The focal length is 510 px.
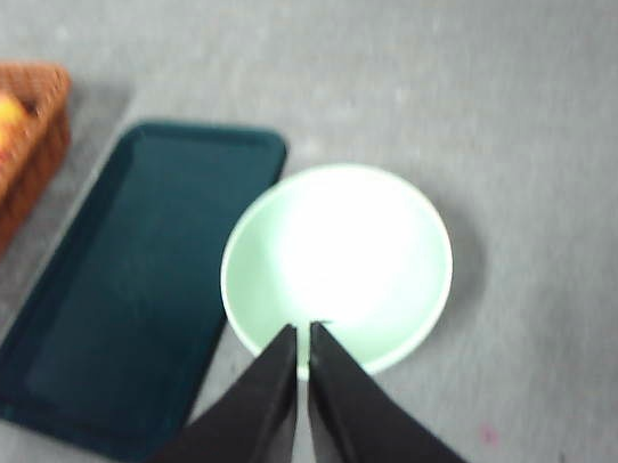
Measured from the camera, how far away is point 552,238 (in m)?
0.338

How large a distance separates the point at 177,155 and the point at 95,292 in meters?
0.133

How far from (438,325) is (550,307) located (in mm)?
67

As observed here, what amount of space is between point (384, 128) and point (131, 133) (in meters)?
0.227

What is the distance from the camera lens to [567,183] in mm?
354

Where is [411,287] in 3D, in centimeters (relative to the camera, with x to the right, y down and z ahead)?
(6.6, 3.7, 33.8)

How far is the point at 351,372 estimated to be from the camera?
3.89 inches

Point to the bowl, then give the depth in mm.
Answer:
[338, 264], 366 mm

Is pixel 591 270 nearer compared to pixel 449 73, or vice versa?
pixel 591 270

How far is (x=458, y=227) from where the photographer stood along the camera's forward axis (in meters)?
0.357

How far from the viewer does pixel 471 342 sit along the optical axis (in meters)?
0.318

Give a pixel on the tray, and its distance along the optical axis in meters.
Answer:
[132,319], 0.372 meters

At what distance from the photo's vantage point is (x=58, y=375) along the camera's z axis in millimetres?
363

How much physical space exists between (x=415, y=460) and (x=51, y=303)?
386 millimetres

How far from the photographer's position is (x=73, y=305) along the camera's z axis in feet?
1.278

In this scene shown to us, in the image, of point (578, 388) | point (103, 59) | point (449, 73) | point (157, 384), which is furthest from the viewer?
point (103, 59)

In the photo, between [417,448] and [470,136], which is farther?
[470,136]

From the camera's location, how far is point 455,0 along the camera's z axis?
1.531ft

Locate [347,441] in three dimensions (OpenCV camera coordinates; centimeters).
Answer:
(0.6, 3.0, 7.6)
